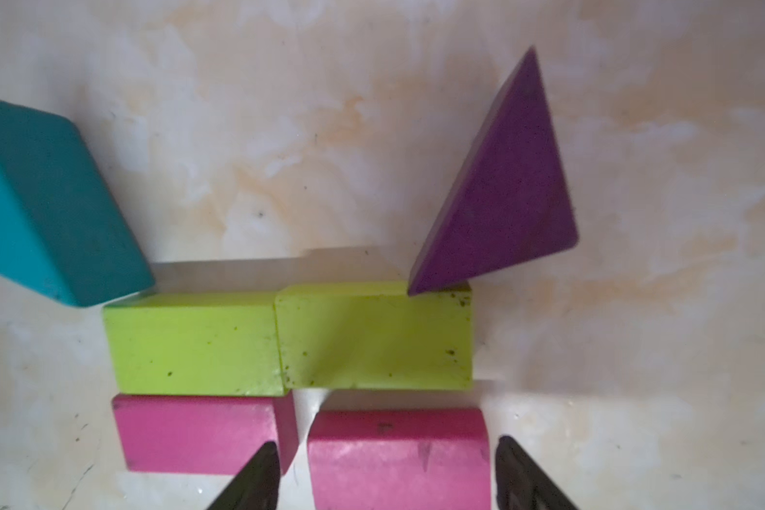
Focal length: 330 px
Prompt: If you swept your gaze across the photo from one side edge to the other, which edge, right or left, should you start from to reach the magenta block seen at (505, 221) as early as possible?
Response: right

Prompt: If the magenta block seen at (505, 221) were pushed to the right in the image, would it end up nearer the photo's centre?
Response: no

